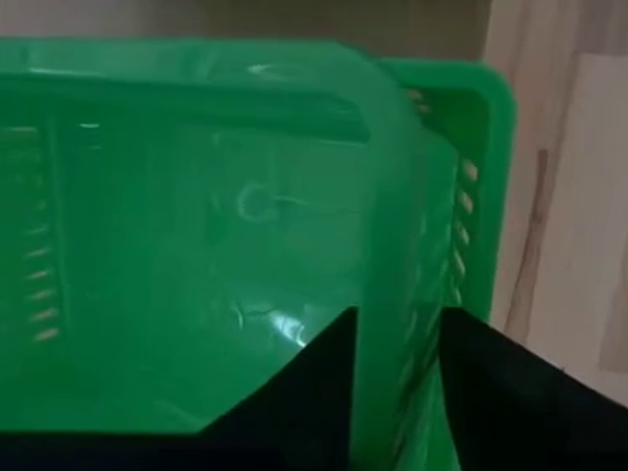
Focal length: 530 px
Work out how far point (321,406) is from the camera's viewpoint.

~6.5 cm

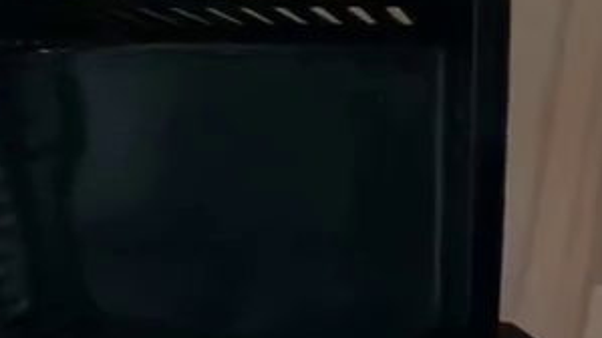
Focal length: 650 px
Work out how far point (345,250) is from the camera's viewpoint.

~19.4 cm

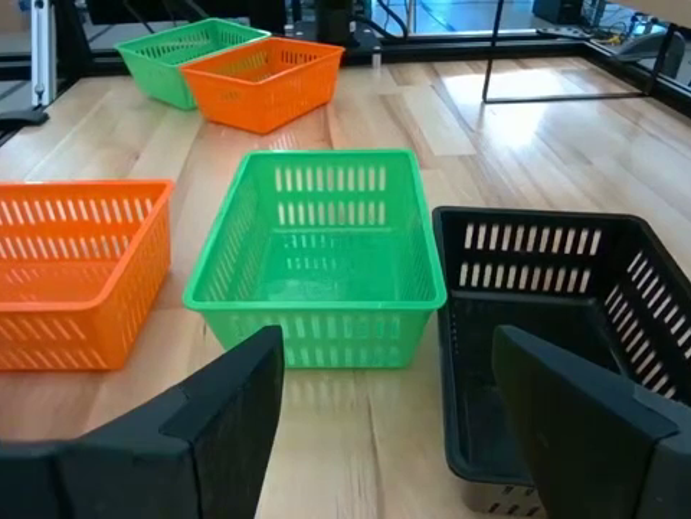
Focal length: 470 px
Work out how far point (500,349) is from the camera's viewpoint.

~10.2 cm

